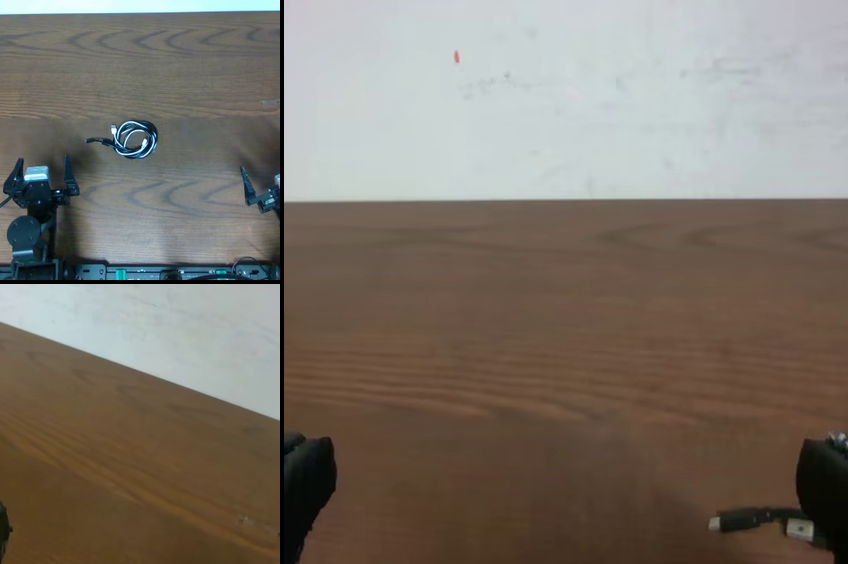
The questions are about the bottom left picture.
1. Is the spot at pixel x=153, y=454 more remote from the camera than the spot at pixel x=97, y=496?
yes
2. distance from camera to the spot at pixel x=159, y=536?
Its depth is about 0.301 metres.
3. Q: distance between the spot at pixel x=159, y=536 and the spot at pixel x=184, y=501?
It's about 0.059 metres.
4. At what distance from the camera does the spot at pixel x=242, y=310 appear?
Around 0.535 metres.
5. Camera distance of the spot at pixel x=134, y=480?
It's roughly 0.363 metres from the lens.
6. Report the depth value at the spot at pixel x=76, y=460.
About 0.375 metres.
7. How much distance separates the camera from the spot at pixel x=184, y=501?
That's 0.346 metres.
